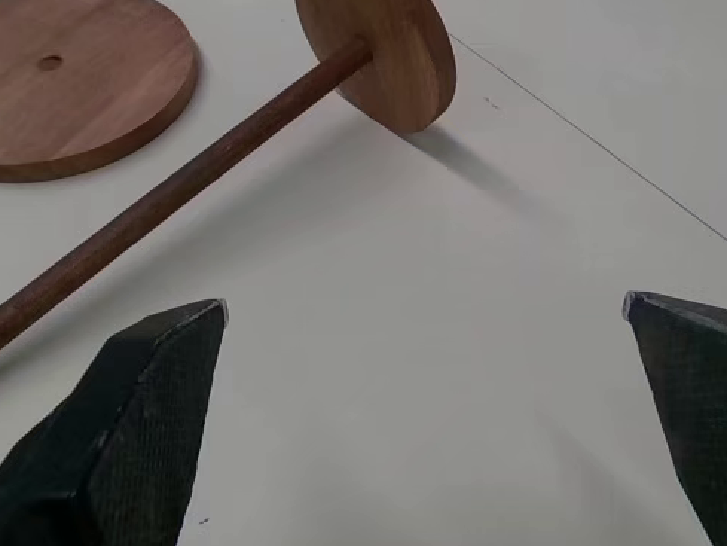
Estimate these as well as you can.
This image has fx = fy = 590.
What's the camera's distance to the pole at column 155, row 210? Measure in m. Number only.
0.212
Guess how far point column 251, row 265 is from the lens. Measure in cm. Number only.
23.3
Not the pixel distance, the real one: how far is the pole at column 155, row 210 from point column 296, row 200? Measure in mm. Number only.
64
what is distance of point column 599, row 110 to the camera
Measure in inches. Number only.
11.7
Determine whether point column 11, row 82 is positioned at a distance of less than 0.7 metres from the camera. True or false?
true
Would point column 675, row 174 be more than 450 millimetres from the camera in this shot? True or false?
false
